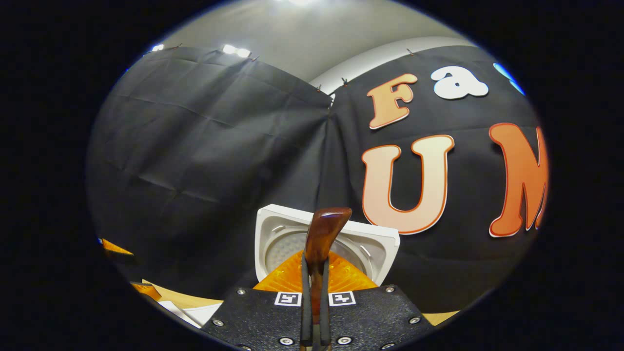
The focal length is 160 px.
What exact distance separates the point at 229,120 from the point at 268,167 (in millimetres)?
344

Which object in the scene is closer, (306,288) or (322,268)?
(306,288)

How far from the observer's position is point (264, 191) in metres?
0.747

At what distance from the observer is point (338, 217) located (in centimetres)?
9.8

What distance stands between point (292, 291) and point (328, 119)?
0.962m

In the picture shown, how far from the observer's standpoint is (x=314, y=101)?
947mm

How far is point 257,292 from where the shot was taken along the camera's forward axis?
61 millimetres

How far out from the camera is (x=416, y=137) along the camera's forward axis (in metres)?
0.328

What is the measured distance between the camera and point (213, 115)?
0.587m

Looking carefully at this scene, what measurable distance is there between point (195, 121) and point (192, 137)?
0.300 ft

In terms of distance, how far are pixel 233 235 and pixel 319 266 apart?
70.3cm

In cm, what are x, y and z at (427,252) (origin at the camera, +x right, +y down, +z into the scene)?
(21.9, 15.8, 20.6)

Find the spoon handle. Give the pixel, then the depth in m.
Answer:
(322,234), 0.100 m

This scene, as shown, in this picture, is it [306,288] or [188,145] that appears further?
[188,145]

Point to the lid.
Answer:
[278, 234]

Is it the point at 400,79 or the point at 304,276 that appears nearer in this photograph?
the point at 304,276

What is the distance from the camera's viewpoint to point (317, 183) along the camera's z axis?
76.3 centimetres

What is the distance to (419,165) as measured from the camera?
29.6 centimetres

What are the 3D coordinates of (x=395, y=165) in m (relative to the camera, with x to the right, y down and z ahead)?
(0.215, -0.040, 0.364)
